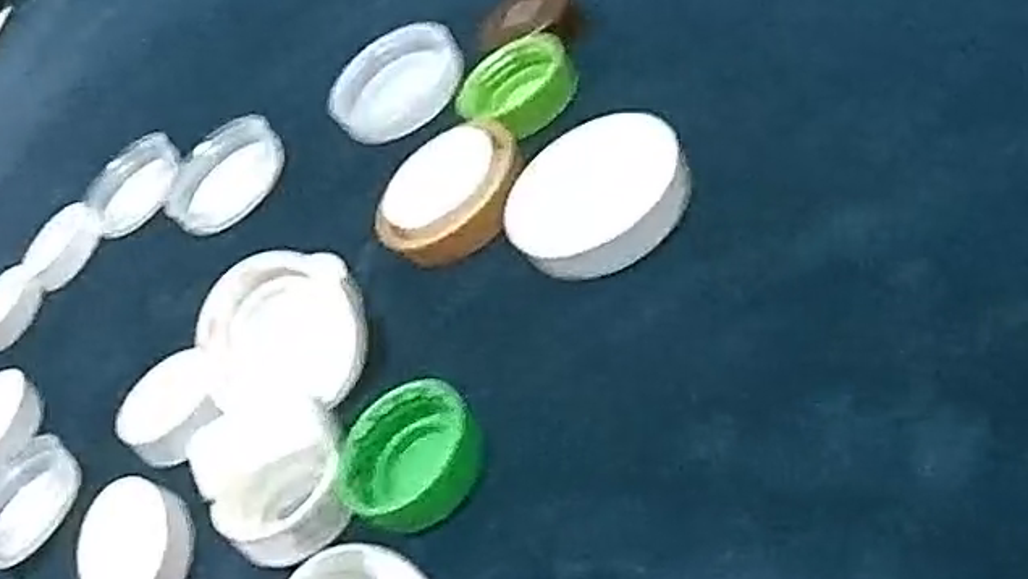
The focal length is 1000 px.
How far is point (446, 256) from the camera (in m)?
0.234
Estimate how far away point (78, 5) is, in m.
0.504
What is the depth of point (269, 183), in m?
0.287
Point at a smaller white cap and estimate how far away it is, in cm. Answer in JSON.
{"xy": [134, 540], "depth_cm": 20.8}
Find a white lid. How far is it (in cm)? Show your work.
Pixel: (600, 198)
Opposite edges: (527, 255), (676, 136)
Size in the image = √((676 - 527)² + (255 - 136)²) = 191 px
Real size ≈ 4.1 cm
Depth = focal length × real size / size in the image = 1000 × 4.1 / 191 = 21.5 cm
